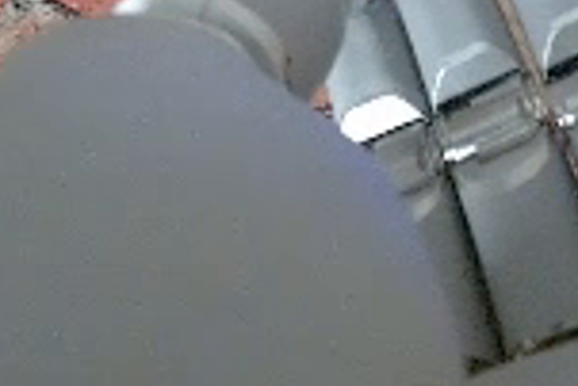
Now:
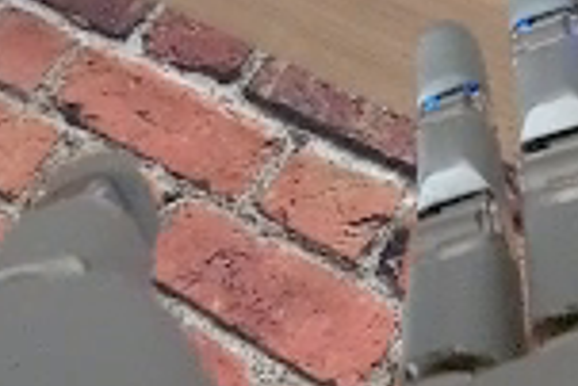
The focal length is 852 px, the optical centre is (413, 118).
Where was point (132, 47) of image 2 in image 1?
out of view
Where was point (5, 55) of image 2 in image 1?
out of view
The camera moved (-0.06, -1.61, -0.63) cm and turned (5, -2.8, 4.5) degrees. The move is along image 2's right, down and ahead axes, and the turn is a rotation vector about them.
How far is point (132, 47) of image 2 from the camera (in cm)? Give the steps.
Same point in image 1: out of view, so can't triangulate
Depth by eye ~ 65.1 cm
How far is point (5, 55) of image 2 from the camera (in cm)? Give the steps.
Same point in image 1: out of view, so can't triangulate
Depth by eye ~ 66.7 cm
